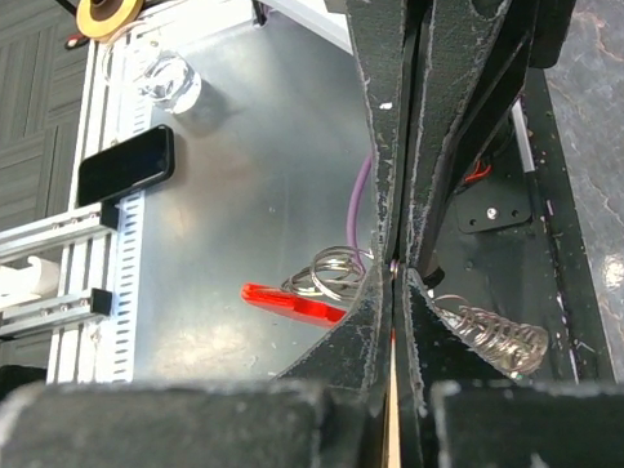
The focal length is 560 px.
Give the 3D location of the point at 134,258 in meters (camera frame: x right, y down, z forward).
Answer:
(-0.207, 0.029, 0.708)

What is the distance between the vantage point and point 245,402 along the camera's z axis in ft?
0.12

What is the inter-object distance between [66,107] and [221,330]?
1.93m

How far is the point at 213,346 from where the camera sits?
0.62 metres

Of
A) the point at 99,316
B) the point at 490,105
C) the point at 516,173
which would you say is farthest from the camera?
the point at 99,316

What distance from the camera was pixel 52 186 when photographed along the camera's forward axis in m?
2.15

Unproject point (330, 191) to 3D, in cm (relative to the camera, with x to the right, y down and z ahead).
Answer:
(2.2, -4.6, 60.3)

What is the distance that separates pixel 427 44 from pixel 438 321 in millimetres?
63

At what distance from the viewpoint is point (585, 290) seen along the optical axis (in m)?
0.46

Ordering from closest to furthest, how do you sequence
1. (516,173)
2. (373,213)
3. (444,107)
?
(444,107) < (516,173) < (373,213)

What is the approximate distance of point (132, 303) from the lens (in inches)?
27.08

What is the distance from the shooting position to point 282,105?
26.44 inches

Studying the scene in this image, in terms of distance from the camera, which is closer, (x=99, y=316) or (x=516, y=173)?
(x=516, y=173)

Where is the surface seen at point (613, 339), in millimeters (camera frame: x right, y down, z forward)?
(251, 89, 433)

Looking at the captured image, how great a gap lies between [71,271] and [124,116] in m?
0.21

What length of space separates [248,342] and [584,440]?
0.58 m

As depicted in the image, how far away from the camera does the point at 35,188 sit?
218.9 centimetres

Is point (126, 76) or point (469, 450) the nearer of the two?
point (469, 450)

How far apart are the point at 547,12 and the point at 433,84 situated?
0.163 ft

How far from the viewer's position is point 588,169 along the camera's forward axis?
1.576 feet

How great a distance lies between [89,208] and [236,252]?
220mm

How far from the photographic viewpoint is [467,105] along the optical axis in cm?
12.8

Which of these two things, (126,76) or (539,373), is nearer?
(539,373)
